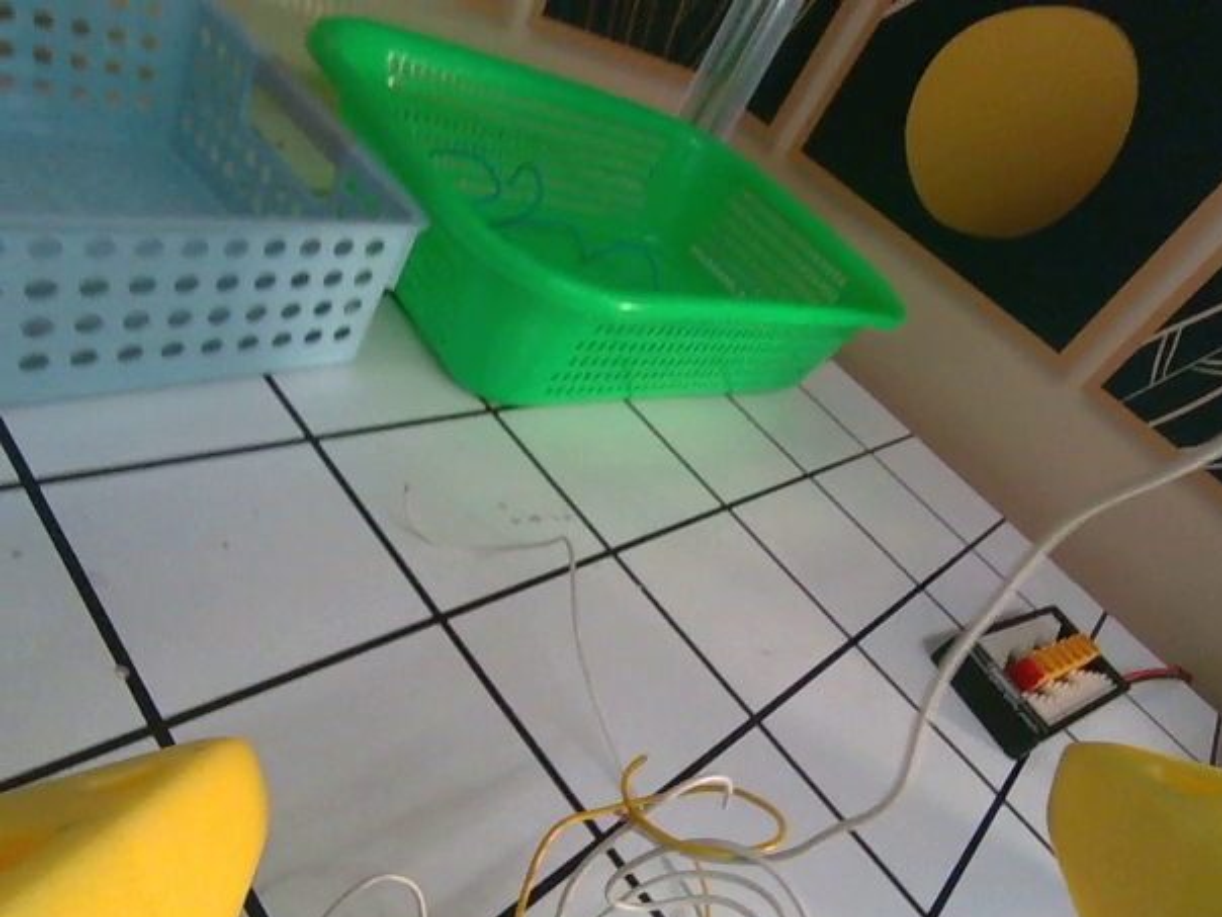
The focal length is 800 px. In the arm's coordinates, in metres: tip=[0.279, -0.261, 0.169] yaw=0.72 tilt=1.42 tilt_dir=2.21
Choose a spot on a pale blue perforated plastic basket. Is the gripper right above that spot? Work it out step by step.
Pale blue perforated plastic basket: at (183, 284)
Where the gripper would land: below the image
Gap right in the image ≈ -0.136 m
Gap up in the image ≈ 0.214 m
Image right, in the arm's axes = (cos(yaw), sin(yaw)) = (cos(0.72), sin(0.72)) = (0.752, 0.659)
Image up, in the arm's axes = (-sin(yaw), cos(yaw)) = (-0.659, 0.752)
Move = gap right * image right + gap up * image up = -0.136 * (0.752, 0.659) + 0.214 * (-0.659, 0.752) = (-0.243, 0.071) m
Target = tip + move = (0.279, -0.261) + (-0.243, 0.071) = (0.036, -0.190) m
Length of the move = sqrt((-0.243)^2 + 0.071^2) = 0.253 m
Lined up (within 0.02 m)? 0.253 >= 0.02, so no
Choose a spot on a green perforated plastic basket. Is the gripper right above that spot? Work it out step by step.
Green perforated plastic basket: at (607, 304)
Where the gripper would land: below the image
Gap right in the image ≈ 0.009 m
Gap up in the image ≈ 0.268 m
Image right, in the arm's axes = (cos(yaw), sin(yaw)) = (cos(0.72), sin(0.72)) = (0.752, 0.659)
Image up, in the arm's axes = (-sin(yaw), cos(yaw)) = (-0.659, 0.752)
Move = gap right * image right + gap up * image up = 0.009 * (0.752, 0.659) + 0.268 * (-0.659, 0.752) = (-0.170, 0.207) m
Target = tip + move = (0.279, -0.261) + (-0.170, 0.207) = (0.109, -0.054) m
Length of the move = sqrt((-0.170)^2 + 0.207^2) = 0.268 m
Lined up (within 0.02 m)? 0.268 >= 0.02, so no
